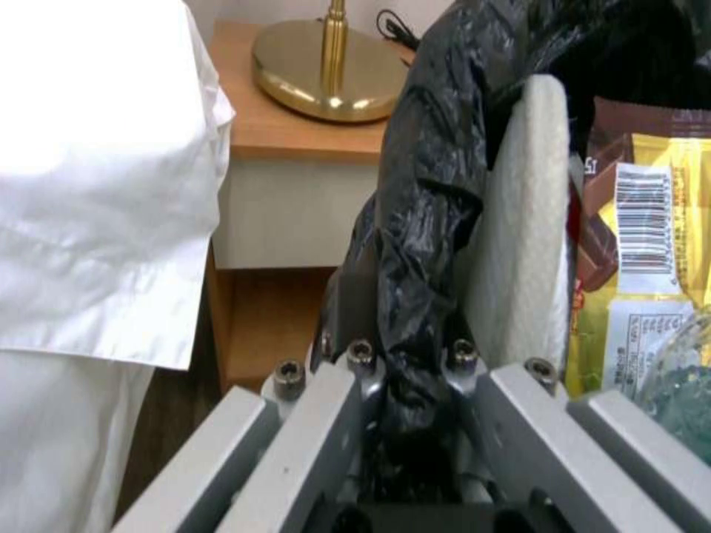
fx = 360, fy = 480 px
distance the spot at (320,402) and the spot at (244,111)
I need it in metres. 0.42
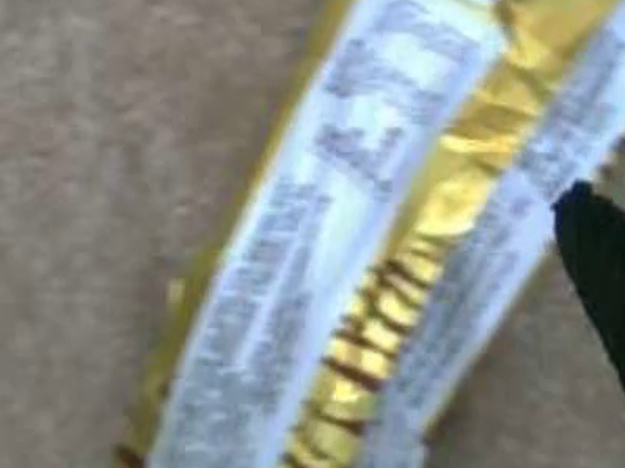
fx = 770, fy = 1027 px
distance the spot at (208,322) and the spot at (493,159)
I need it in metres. 0.07
